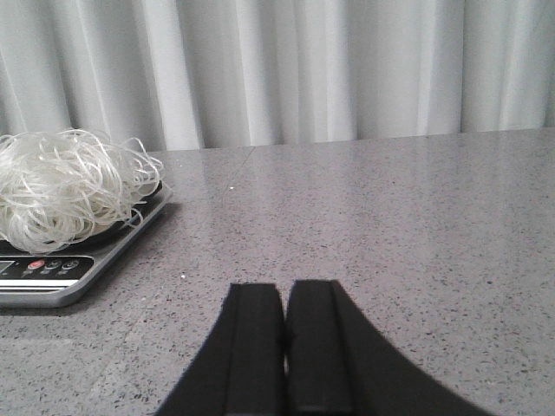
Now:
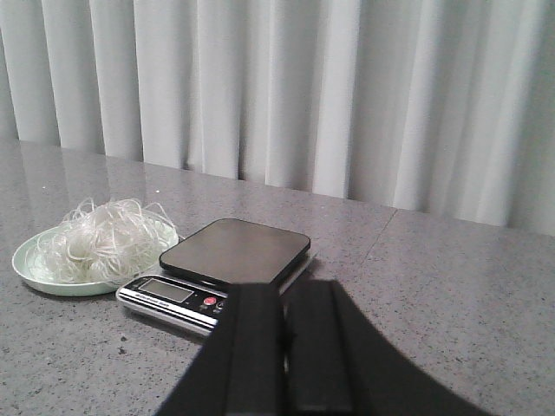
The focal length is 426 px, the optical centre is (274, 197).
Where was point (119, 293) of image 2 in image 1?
out of view
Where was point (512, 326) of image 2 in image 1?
[370, 209]
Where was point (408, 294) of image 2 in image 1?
[271, 209]
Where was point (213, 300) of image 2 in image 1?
[40, 261]
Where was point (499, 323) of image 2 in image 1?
[358, 210]
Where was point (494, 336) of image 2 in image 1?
[355, 220]
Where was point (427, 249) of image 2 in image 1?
[286, 170]
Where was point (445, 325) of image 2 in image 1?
[309, 224]
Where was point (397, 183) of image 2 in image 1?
[249, 120]
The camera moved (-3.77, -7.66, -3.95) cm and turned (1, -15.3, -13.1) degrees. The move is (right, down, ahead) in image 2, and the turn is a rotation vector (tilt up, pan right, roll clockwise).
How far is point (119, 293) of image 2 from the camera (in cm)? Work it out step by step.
Same point in image 1: out of view, so can't triangulate
Estimated depth ≈ 43.0 cm
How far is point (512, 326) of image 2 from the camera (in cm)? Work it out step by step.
Same point in image 1: (370, 209)
Lens distortion: small
Without the rotation = (370, 209) rotated by (-1, 15.3, 13.1) degrees = (493, 256)
Disparity in y = 256 - 326 = -70 px
Pixels from centre = 256 - 197 = 59 px
Depth = (focal length * move down - pixels from centre * move ahead) / disparity = (426 * (-7.66) - 59 * (-3.95)) / (-70) = (-3263.16 - (-233.05)) / (-70) = -3030.11 / (-70) = 43.3 cm
